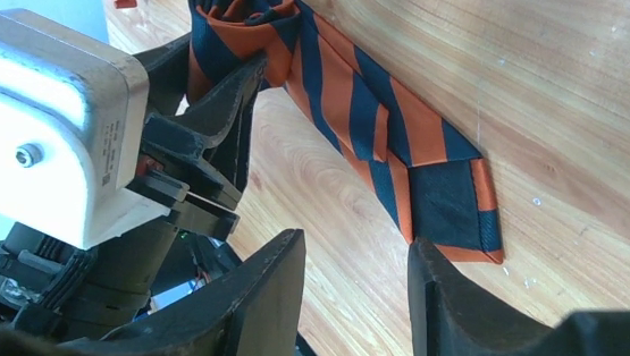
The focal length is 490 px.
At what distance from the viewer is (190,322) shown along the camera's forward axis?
8.5 cm

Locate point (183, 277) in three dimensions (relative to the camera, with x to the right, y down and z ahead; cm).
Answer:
(-14.2, 10.9, 55.2)

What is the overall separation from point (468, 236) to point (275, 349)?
0.13m

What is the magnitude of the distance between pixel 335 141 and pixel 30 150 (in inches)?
7.01

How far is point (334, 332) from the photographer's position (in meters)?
0.37

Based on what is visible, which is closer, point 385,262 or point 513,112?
point 513,112

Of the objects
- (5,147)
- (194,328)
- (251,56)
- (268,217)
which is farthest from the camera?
(268,217)

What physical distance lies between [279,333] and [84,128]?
6.8 cm

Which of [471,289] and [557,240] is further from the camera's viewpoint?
[557,240]

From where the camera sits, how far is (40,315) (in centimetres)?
19.1

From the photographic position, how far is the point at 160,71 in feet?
0.79

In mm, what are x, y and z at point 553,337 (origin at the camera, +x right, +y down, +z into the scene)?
(19, 12, 36)

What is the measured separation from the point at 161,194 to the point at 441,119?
118mm

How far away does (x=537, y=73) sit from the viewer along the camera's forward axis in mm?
168

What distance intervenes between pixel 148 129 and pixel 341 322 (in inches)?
9.01

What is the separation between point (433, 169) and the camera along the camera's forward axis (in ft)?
0.72

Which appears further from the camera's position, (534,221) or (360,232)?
(360,232)

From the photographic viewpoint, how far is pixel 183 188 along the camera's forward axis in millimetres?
179

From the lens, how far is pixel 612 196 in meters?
0.16

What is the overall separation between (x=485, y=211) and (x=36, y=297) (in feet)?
0.59

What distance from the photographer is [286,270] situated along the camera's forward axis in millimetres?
123

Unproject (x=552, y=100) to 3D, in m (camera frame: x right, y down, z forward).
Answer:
(0.086, -0.028, 0.167)

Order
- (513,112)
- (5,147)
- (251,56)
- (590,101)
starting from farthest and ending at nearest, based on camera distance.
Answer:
(251,56) → (513,112) → (590,101) → (5,147)
